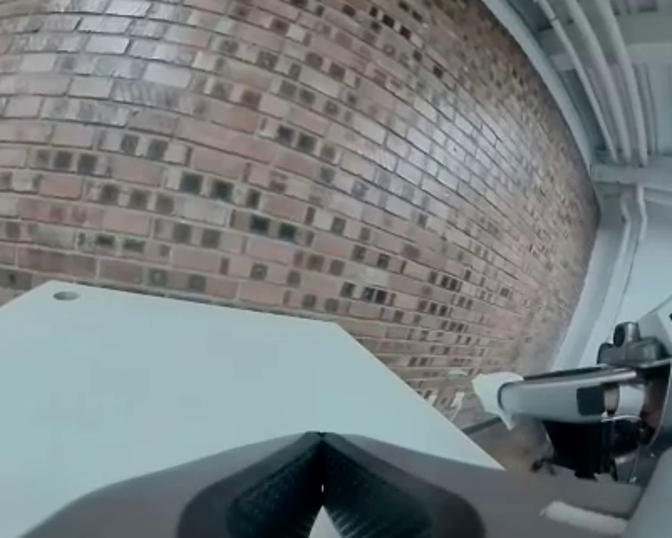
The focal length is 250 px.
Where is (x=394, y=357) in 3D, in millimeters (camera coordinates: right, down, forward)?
(240, 352, 963)

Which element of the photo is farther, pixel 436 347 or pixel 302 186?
pixel 436 347

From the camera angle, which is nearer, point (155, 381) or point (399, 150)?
point (155, 381)

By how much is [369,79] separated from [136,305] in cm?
88.1

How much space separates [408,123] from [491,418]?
2202mm

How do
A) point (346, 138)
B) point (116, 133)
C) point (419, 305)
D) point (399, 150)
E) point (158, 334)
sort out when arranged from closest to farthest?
point (158, 334), point (116, 133), point (346, 138), point (399, 150), point (419, 305)

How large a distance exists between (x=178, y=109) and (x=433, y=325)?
1.131 m

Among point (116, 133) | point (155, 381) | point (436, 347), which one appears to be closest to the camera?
point (155, 381)

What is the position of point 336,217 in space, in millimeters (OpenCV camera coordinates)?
(1, -151, 733)

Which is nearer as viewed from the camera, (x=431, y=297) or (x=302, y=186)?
(x=302, y=186)

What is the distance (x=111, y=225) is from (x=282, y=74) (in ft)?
1.863

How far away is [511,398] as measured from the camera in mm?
154

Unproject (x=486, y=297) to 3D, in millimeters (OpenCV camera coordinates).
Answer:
(768, 126, 1190)

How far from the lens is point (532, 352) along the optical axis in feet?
5.739

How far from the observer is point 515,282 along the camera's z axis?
1.319 metres

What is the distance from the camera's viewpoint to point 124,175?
0.467 m

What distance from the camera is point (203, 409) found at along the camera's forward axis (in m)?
0.247

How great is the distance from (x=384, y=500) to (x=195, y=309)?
0.605m

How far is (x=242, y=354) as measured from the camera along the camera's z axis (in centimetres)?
41.0

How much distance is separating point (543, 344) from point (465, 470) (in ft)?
8.708

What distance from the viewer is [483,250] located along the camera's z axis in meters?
1.096

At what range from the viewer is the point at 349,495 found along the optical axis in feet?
0.218

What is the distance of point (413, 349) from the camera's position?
3.290 feet
